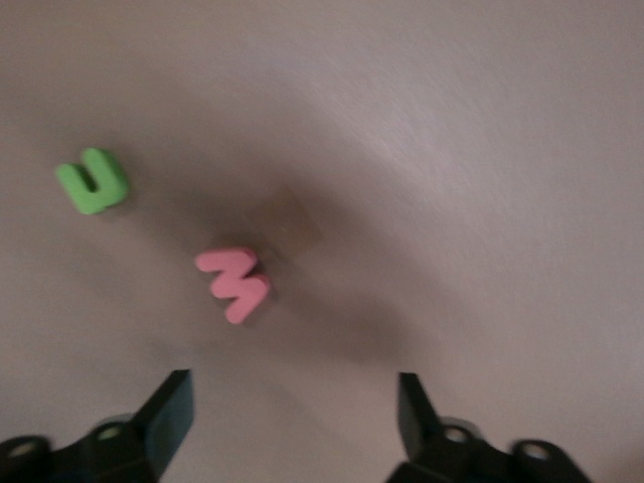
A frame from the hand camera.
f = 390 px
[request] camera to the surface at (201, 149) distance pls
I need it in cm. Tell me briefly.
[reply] Close to 17.3 cm.
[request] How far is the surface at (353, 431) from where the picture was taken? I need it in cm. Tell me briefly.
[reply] I'd estimate 19.9 cm.
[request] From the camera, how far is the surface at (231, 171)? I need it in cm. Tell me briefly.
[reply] Roughly 17.5 cm.
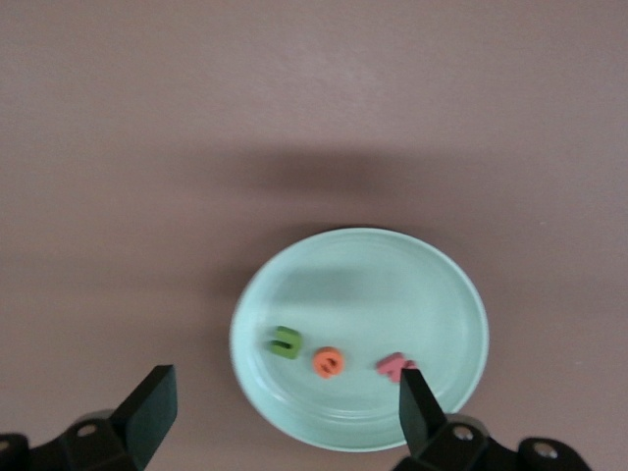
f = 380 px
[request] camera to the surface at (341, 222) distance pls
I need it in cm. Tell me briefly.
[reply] Close to 29.4 cm.
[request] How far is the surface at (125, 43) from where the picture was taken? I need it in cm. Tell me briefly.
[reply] I'd estimate 26.4 cm.
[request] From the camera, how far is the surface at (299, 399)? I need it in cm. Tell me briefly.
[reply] Roughly 32.9 cm.
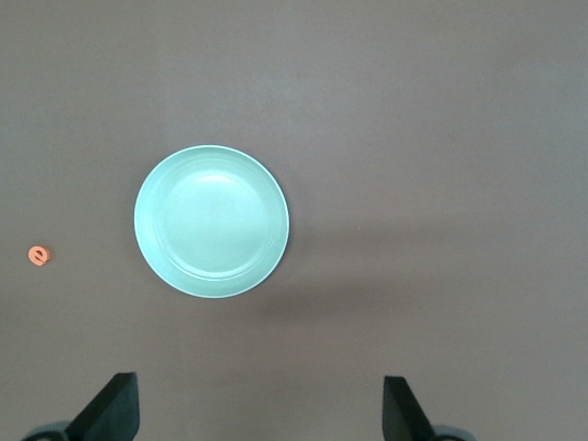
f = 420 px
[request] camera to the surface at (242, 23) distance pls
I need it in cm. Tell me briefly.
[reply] Close to 52.1 cm.
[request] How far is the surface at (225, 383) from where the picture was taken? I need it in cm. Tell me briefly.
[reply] I'd estimate 58.8 cm.
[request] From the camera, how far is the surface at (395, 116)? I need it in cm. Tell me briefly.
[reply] Roughly 53.6 cm.
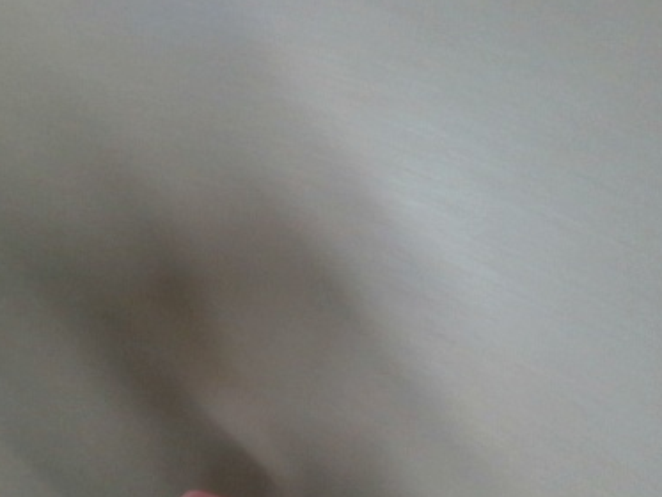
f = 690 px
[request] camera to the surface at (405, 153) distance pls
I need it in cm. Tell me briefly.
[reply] Close to 15.9 cm.
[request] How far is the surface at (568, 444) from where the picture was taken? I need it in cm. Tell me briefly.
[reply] I'd estimate 16.6 cm.
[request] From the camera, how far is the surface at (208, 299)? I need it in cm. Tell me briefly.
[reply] Roughly 15.8 cm.
